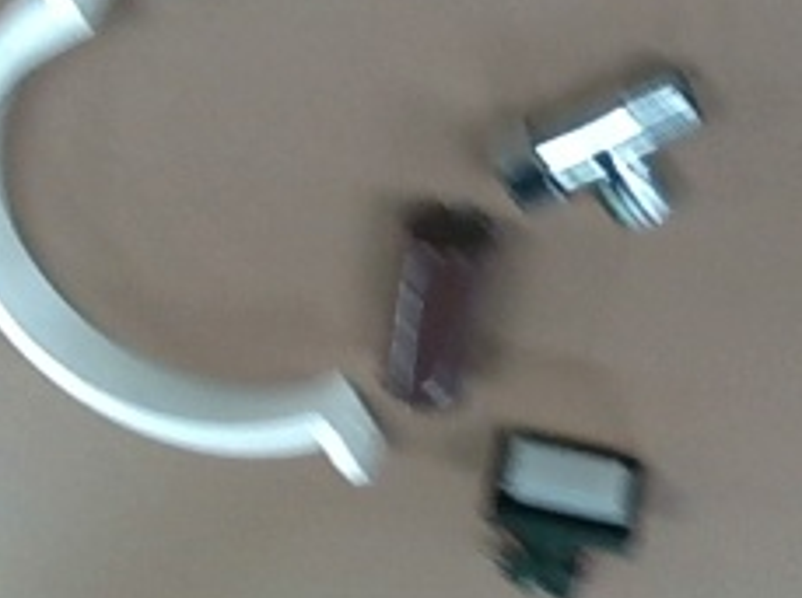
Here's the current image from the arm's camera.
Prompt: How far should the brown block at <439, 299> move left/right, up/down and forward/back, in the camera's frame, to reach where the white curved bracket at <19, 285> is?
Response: Left by 5.5 inches, up by 0.1 inches and forward by 1.3 inches

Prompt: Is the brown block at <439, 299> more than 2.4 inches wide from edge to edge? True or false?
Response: False

